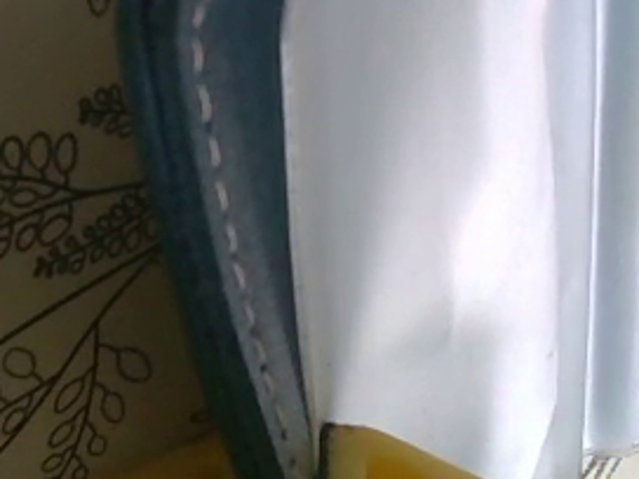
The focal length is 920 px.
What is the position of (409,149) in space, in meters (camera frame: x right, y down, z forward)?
(0.009, -0.009, 0.094)

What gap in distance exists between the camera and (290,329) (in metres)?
0.077

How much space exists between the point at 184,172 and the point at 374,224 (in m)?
0.034

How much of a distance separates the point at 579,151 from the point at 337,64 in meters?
0.047

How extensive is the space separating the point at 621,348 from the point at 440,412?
43 millimetres

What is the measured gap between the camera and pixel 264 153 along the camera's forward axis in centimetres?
7.5

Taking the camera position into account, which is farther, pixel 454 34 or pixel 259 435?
pixel 454 34

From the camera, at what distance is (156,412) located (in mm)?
87

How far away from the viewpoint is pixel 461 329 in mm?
111

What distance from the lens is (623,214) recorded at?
0.424ft

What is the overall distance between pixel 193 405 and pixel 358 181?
2.7 cm

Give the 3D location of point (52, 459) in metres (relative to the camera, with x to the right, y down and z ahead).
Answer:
(-0.023, 0.019, 0.079)

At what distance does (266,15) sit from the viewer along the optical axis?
0.238 ft

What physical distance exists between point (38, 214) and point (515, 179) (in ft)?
0.198

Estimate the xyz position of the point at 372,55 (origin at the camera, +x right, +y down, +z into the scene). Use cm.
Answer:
(0.5, -1.8, 8.6)

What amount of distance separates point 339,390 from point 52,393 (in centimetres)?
3.1

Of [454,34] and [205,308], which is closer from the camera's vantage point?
[205,308]

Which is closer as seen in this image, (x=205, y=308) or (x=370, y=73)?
(x=205, y=308)

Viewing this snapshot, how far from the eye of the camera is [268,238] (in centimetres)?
7.5

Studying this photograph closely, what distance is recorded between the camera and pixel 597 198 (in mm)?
124

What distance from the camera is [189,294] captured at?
66 millimetres
